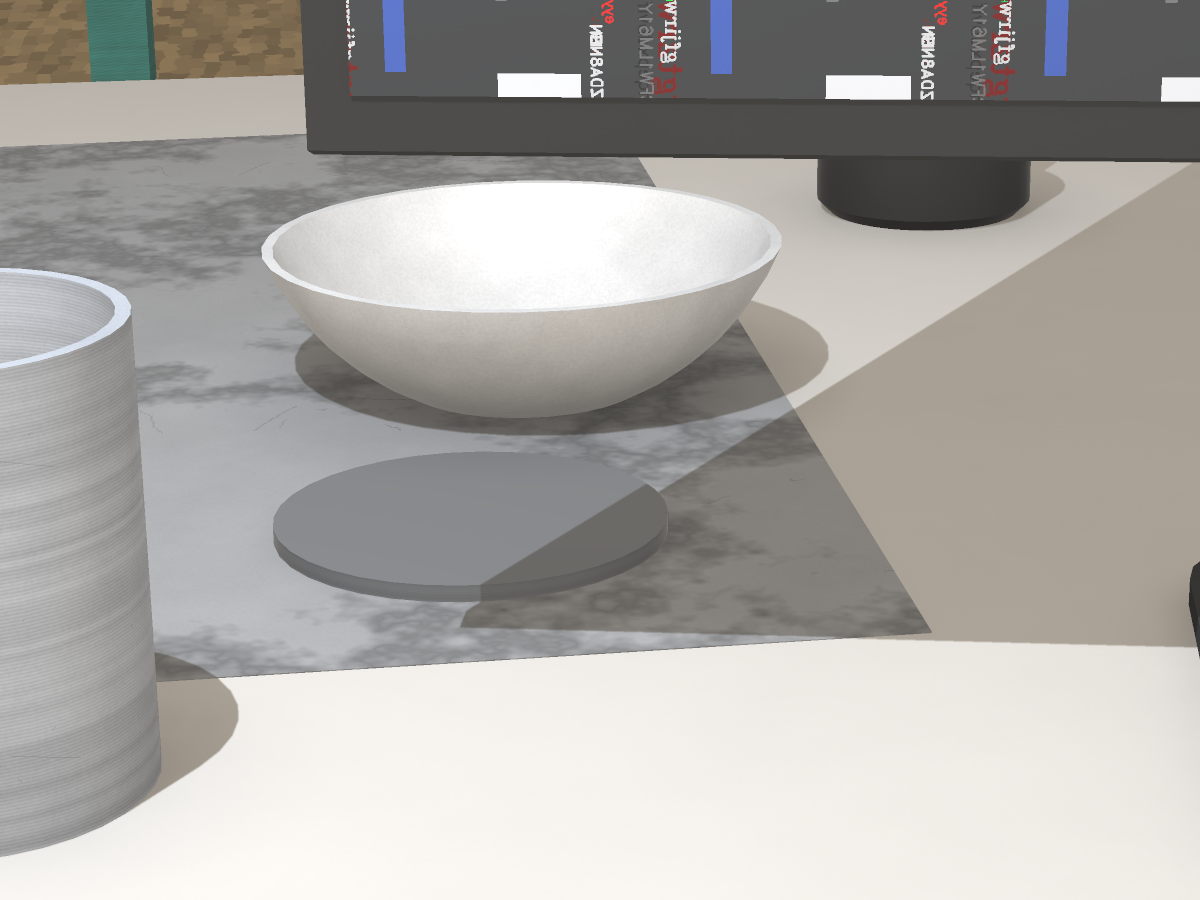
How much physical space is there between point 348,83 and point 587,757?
14.0 cm

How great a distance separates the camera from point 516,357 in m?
0.770

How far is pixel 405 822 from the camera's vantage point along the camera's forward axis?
1.880ft

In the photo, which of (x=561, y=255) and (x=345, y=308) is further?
(x=561, y=255)

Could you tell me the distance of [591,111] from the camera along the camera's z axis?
22.88 inches

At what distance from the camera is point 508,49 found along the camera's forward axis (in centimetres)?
57.9

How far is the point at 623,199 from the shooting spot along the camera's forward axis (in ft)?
2.897

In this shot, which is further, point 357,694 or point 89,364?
point 357,694

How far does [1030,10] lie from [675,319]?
225 millimetres

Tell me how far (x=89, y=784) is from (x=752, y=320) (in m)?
0.367

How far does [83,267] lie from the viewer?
0.961 metres

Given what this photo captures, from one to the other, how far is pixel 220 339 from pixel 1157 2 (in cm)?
38.8

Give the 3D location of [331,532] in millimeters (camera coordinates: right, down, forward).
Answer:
(-63, 19, 713)

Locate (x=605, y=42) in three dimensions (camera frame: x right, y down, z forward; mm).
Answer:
(1, -77, 576)

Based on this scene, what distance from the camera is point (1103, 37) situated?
22.27 inches

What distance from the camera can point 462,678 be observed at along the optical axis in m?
0.639

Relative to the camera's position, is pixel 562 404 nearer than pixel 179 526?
No
